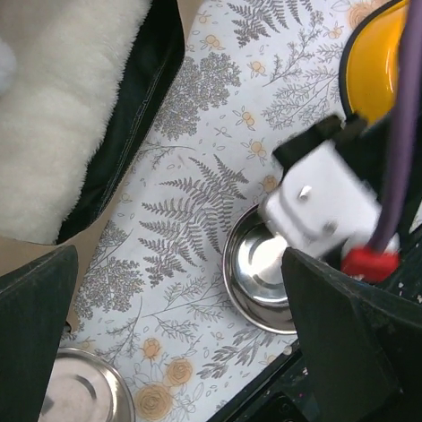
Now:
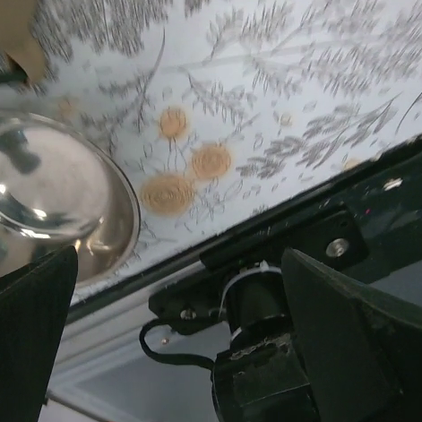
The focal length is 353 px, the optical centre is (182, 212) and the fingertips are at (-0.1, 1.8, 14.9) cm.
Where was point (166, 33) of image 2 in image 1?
[142, 298]
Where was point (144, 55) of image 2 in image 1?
[132, 311]
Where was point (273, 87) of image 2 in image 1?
[206, 318]
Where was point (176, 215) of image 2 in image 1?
[161, 418]
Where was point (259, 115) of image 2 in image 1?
[202, 335]
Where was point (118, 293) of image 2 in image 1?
out of view
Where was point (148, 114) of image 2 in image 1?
[135, 344]
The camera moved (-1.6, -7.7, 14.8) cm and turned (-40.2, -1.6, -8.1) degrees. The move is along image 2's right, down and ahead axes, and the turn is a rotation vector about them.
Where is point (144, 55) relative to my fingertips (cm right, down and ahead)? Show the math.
Match in image 1: (132, 311)
Lens distortion: small
Corrected for the turn = (132, 311) rotated by (40.2, 1.6, 8.1) degrees = (144, 44)
Disparity in y = 44 - 55 = -11 px
Pixels from centre = 44 - 212 = -168 px
Depth = (focal length * move down - pixels from centre * move ahead) / disparity = (353 * (-7.7) - (-168) * 14.8) / (-11) = (-2718.1 - (-2486.4)) / (-11) = -231.7 / (-11) = 21.1 cm
Right of the camera = (x - centre x) * depth / focal length = (144 - 182) * 21.1 / 353 = -2.3 cm
Down from the camera = (y - centre y) * depth / focal length = (55 - 212) * 21.1 / 353 = -9.4 cm
From the fingertips = (right, down, depth) - fingertips = (-2.3, -9.4, 21.1) - (-0.1, 1.8, 14.9) = (-2.2, -11.2, 6.2) cm
Would closing now pinch that exact spot? no
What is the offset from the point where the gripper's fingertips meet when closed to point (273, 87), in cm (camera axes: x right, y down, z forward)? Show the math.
Match in image 1: (206, 318)
Lens distortion: small
Corrected for the turn = (206, 318) rotated by (40.2, 1.6, 8.1) degrees = (220, 63)
Disparity in x = 220 - 273 = -53 px
Pixels from centre = 220 - 182 = 38 px
Depth = (focal length * move right - pixels from centre * move ahead) / disparity = (353 * (-1.6) - 38 * 14.8) / (-53) = (-564.8 - 562.4) / (-53) = -1127.2 / (-53) = 21.3 cm
Right of the camera = (x - centre x) * depth / focal length = (273 - 182) * 21.3 / 353 = 5.5 cm
Down from the camera = (y - centre y) * depth / focal length = (87 - 212) * 21.3 / 353 = -7.5 cm
From the fingertips = (right, down, depth) - fingertips = (5.5, -7.5, 21.3) - (-0.1, 1.8, 14.9) = (5.6, -9.3, 6.4) cm
Would closing now pinch that exact spot? no
